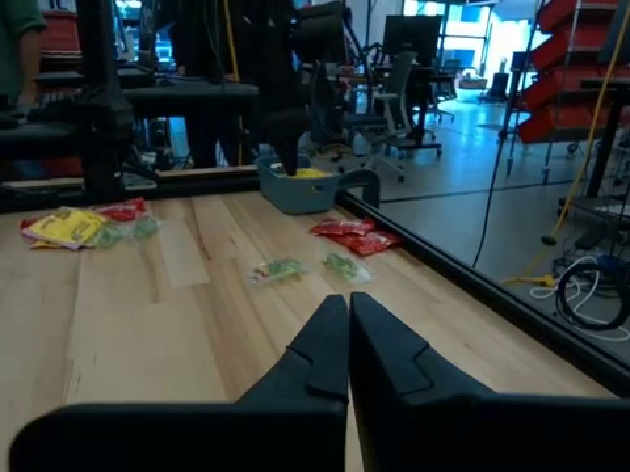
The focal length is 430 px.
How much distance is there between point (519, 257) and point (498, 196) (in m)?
1.251

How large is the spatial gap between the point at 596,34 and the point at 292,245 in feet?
13.675

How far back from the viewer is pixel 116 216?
60.5 centimetres

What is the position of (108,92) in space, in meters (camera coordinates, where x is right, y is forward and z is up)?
(-0.308, 0.619, 0.214)

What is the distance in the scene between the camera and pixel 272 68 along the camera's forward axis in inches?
22.41

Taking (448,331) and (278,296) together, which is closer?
(448,331)

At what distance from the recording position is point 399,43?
404.1 centimetres

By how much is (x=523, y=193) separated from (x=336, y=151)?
195.6 cm

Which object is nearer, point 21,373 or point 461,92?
point 21,373

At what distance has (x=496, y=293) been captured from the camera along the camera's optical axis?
43.3 centimetres

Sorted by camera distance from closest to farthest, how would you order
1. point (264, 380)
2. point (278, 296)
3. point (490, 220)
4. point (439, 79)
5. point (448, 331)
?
point (264, 380), point (448, 331), point (278, 296), point (490, 220), point (439, 79)

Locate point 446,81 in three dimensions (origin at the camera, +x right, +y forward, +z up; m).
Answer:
(1.309, 4.312, 1.536)

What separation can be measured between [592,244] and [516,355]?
9.567 feet

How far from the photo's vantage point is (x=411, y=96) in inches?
163.03

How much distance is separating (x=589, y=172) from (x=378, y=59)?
86.11 inches

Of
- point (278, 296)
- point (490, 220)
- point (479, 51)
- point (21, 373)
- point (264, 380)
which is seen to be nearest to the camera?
point (264, 380)

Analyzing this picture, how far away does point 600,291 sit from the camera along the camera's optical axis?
7.227 feet

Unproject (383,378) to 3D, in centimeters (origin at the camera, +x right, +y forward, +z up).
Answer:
(1.1, 6.8, -2.3)

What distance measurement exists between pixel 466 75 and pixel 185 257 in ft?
16.970

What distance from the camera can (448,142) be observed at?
5300 millimetres

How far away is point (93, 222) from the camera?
54.5cm

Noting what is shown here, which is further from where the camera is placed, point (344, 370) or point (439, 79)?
point (439, 79)

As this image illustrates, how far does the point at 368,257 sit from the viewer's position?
0.534 metres
